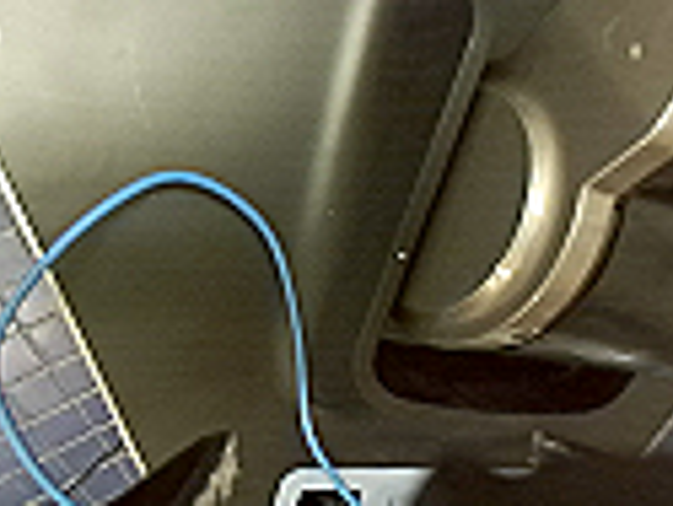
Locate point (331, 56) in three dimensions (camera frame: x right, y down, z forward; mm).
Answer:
(-3, -86, 213)

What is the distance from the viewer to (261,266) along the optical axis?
0.215m

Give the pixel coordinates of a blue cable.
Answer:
(288, 282)

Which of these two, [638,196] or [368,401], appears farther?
[368,401]

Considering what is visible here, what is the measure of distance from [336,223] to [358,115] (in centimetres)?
4.9

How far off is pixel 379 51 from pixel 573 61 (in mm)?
77

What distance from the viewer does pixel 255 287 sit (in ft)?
0.709

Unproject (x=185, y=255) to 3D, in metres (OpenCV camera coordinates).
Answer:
(-0.063, 0.001, 0.198)

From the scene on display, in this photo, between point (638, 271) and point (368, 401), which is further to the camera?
point (368, 401)

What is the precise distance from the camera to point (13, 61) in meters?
0.160

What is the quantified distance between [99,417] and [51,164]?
475 mm

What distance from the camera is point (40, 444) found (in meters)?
0.526

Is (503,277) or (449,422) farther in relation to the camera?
(449,422)

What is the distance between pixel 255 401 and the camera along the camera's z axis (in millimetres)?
229

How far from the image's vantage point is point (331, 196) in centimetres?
22.3

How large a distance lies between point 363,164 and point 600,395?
8.86 inches

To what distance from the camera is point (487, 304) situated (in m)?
0.185

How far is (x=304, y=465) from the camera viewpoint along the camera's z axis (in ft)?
0.820
